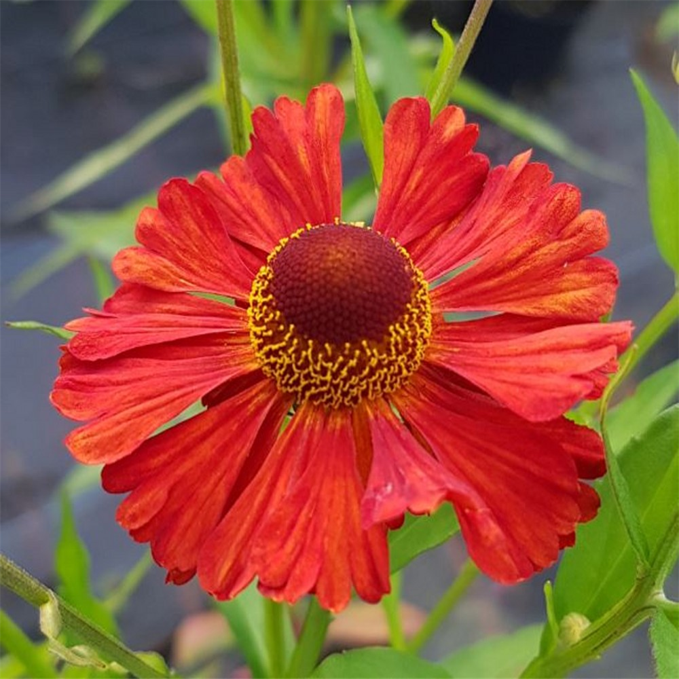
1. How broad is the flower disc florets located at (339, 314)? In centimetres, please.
1.7 centimetres
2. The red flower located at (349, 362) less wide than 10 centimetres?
yes
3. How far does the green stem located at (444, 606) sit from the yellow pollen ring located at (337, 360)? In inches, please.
2.8 inches
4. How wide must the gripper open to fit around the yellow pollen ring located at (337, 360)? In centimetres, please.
1.7 centimetres
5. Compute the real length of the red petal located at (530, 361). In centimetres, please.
1.5 centimetres
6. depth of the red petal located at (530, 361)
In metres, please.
0.123 metres
